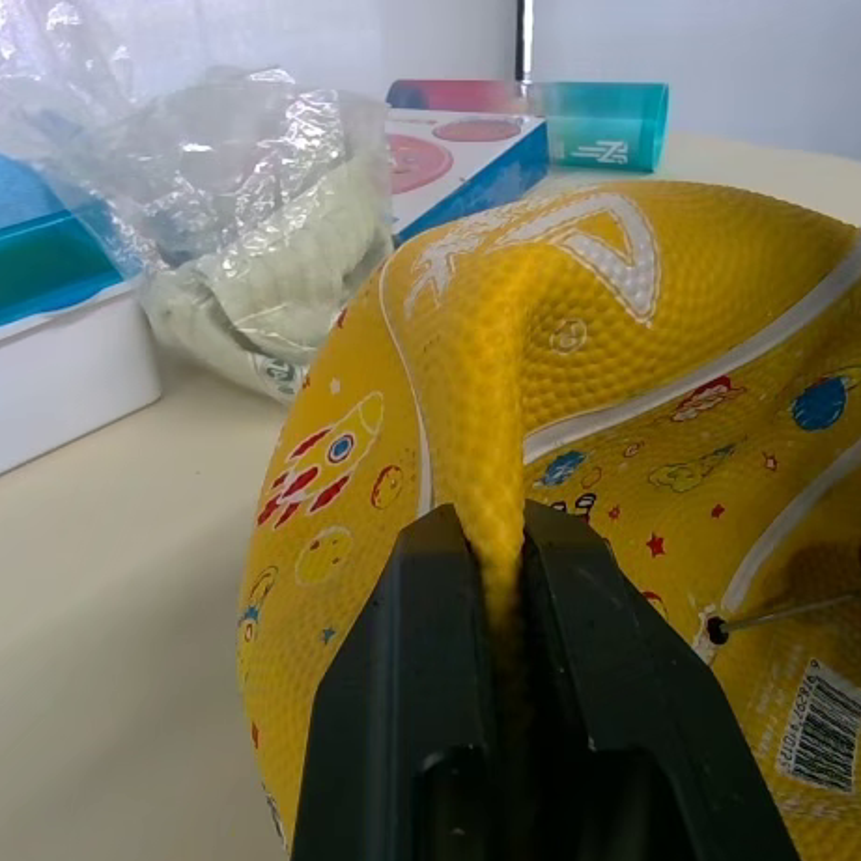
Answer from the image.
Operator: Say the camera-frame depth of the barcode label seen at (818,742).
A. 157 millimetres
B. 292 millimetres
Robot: A
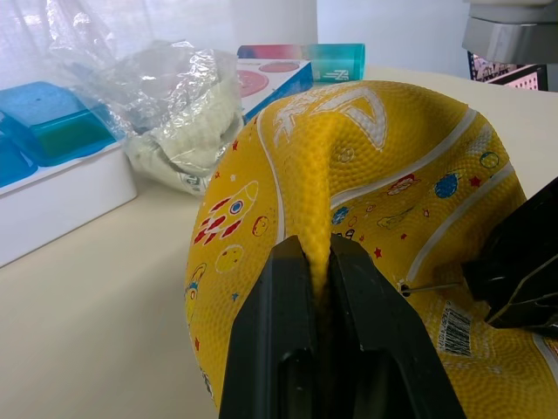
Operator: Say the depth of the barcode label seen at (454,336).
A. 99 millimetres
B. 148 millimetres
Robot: B
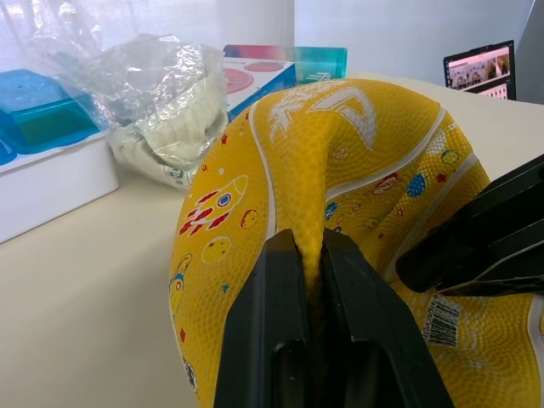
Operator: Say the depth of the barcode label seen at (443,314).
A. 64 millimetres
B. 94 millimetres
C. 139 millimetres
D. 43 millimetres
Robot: C
